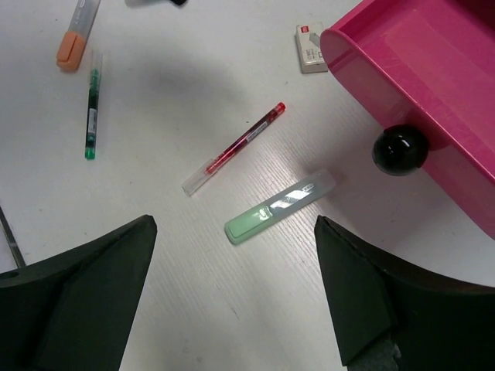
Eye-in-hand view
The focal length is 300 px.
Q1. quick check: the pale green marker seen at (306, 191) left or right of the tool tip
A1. right

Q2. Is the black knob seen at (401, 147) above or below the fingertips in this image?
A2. above

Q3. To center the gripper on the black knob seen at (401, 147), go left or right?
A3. right

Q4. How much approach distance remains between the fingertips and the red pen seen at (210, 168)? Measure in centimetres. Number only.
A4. 13.7

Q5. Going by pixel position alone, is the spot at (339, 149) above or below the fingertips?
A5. above

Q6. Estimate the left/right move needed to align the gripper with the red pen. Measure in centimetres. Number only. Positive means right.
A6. -3.3

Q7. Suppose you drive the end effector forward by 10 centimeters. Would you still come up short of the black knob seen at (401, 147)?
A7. nope

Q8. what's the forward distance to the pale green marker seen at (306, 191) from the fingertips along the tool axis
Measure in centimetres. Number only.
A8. 11.1

